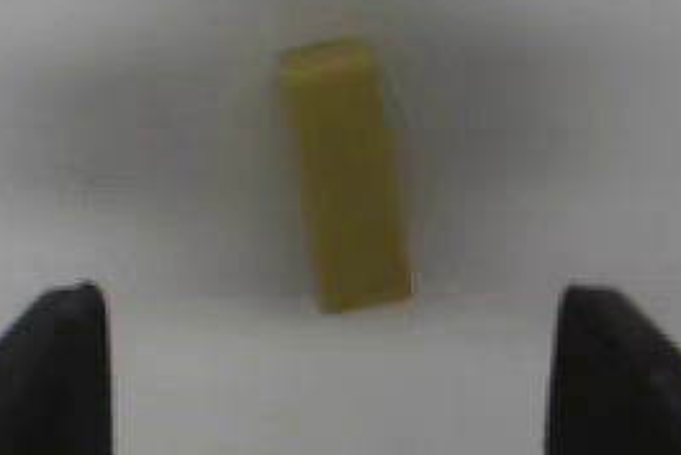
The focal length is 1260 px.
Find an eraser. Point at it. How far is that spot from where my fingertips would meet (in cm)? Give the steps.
Where the fingertips would meet: at (329, 417), depth ≈ 12.0 cm
Eraser: at (345, 173), depth ≈ 16.3 cm
Ahead = object depth - fingertip depth = 16.3 - 12.0 = 4.3 cm
Right of the fingertips ≈ 0.3 cm
Down from the fingertips ≈ -1.9 cm
Straight-line distance = sqrt(ahead^2 + right^2 + down^2) = sqrt(4.3^2 + 0.3^2 + (-1.9)^2) = 4.7 cm
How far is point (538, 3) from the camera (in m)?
0.18
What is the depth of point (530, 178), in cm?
17.9
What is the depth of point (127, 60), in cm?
17.6
